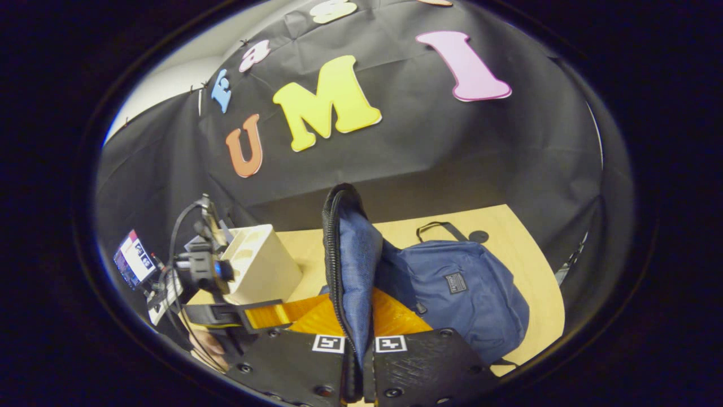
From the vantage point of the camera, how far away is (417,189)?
22.08 inches

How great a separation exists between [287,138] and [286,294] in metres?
0.645

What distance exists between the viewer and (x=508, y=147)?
1.249ft

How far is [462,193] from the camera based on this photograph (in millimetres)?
520

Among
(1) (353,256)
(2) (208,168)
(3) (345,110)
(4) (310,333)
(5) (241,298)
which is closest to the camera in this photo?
(4) (310,333)

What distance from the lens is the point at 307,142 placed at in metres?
0.627

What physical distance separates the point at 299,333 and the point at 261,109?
0.929 m

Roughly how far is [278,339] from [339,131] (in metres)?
0.640

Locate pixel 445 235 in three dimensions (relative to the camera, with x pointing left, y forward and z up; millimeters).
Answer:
(-247, 487, -47)

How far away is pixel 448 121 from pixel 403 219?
397 mm

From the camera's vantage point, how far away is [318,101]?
1.734ft

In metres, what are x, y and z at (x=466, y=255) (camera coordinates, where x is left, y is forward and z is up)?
(-0.217, 0.325, -0.080)

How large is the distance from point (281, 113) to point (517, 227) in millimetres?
953

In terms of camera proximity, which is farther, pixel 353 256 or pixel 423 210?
pixel 423 210

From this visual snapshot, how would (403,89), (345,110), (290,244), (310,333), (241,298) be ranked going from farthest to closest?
(290,244), (345,110), (403,89), (241,298), (310,333)

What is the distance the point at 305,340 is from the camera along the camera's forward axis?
0.220 feet

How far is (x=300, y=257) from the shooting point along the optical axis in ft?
2.022

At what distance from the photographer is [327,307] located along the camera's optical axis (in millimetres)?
103

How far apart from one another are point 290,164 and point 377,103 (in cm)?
43.3

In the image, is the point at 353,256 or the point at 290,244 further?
the point at 290,244

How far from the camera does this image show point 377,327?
0.085 meters

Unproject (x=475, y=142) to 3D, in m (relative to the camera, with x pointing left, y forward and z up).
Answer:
(-0.336, 0.416, 0.257)

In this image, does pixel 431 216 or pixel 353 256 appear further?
pixel 431 216
